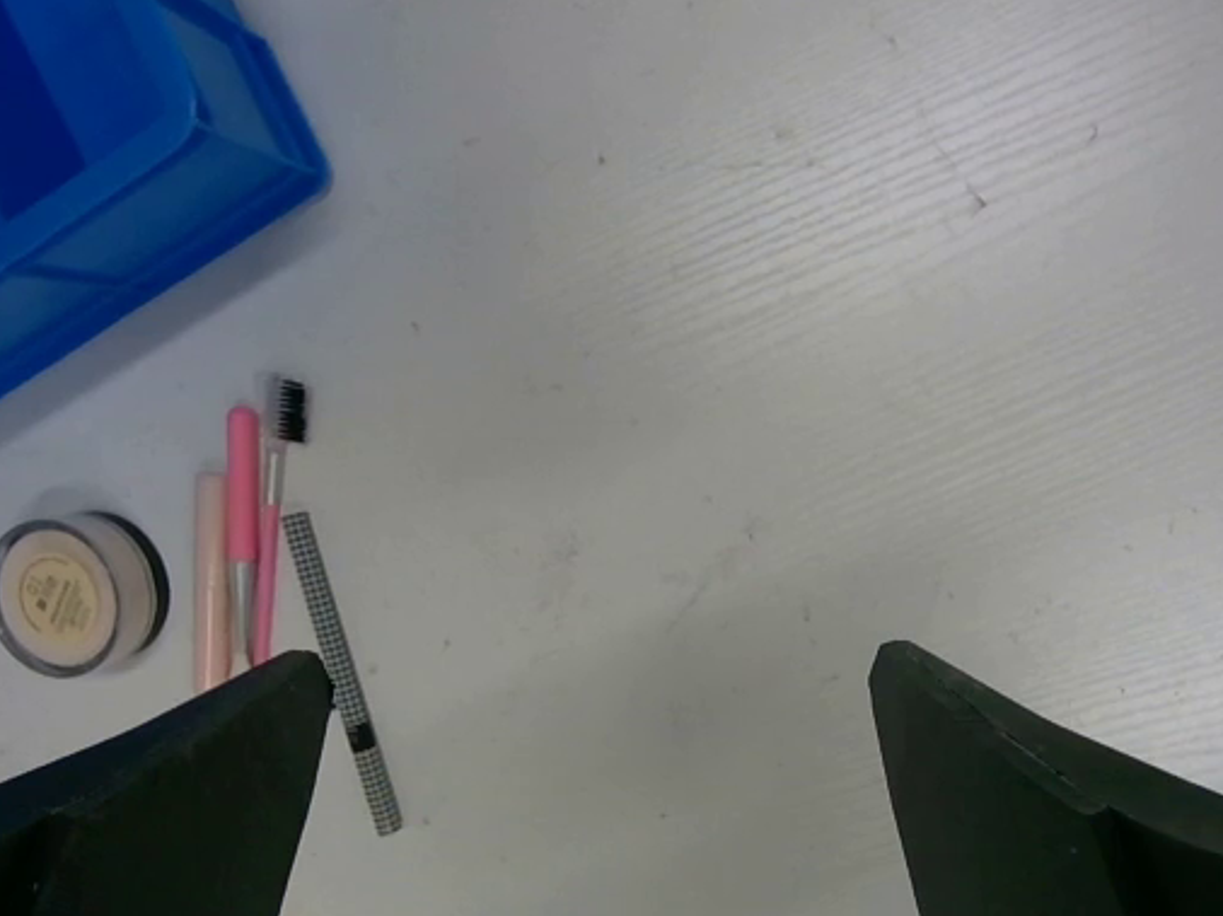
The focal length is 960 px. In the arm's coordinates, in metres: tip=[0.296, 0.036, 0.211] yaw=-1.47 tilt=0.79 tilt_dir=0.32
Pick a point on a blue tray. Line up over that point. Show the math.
Blue tray: pixel (76, 124)
Spot straight below the gripper: (732, 538)
Gap right in the image ≈ -0.236 m
Gap up in the image ≈ 0.152 m
Image right, in the arm's axes = (cos(yaw), sin(yaw)) = (cos(-1.47), sin(-1.47)) = (0.101, -0.995)
Image up, in the arm's axes = (-sin(yaw), cos(yaw)) = (0.995, 0.101)
Move = gap right × image right + gap up × image up = -0.236 × (0.101, -0.995) + 0.152 × (0.995, 0.101) = (0.127, 0.250) m
Goal = tip + move = (0.296, 0.036) + (0.127, 0.250) = (0.423, 0.286) m
Distance to move = √(0.127² + 0.250²) = 0.280 m
Already lined up (within 0.02 m)? 0.280 ≥ 0.02, so no
